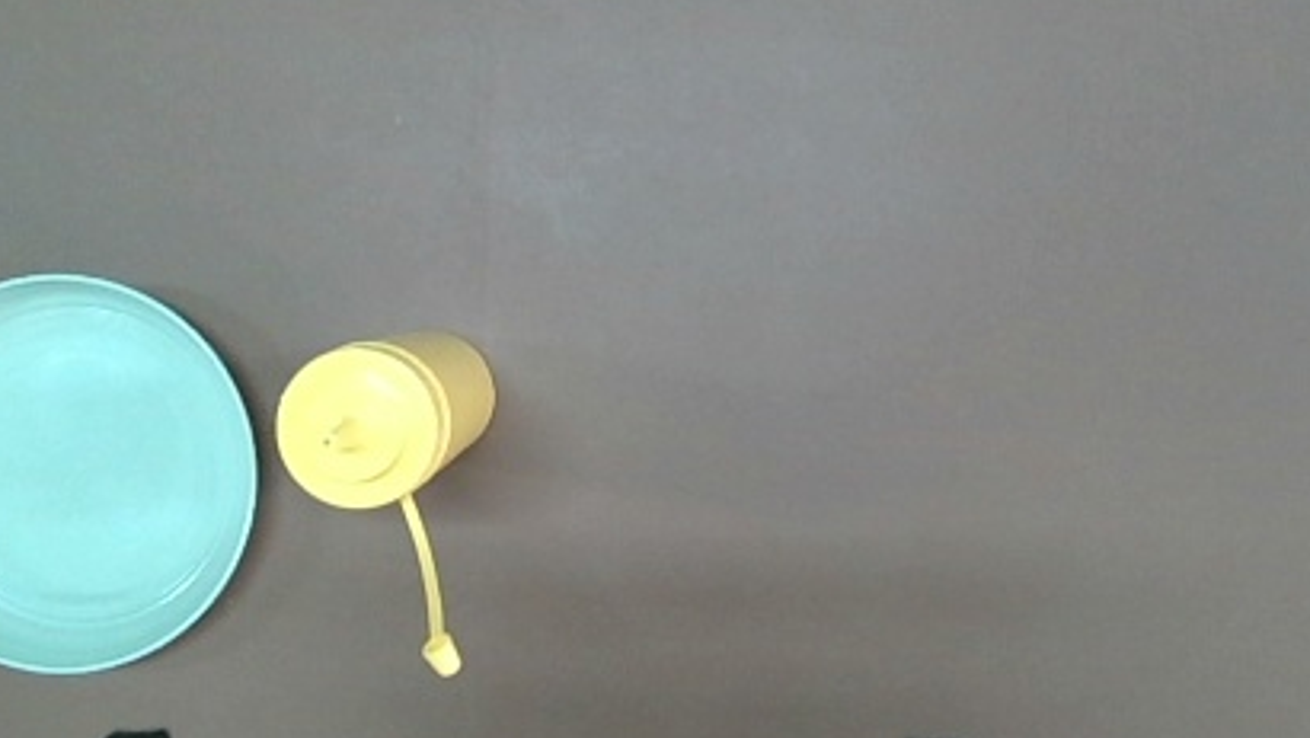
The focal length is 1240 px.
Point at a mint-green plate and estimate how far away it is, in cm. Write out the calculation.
Location: (59, 442)
Opposite edges: (59, 276), (59, 672)
Size in the image = 672 - 276 = 396 px
Physical size ~ 19.8 cm
Distance from the camera = focal length * physical size / size in the image = 1240 * 19.8 / 396 = 62.0 cm
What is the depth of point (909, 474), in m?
0.624
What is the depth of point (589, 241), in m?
0.626
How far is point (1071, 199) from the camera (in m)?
0.622
